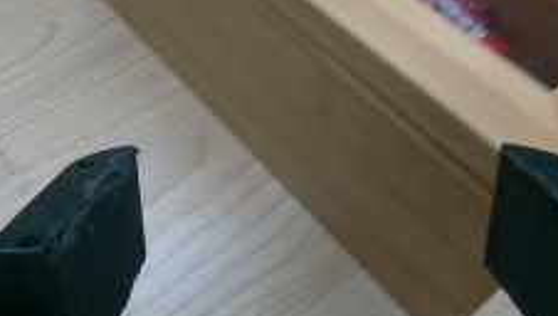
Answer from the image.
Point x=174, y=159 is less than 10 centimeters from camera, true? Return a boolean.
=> False
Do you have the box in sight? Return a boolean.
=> True
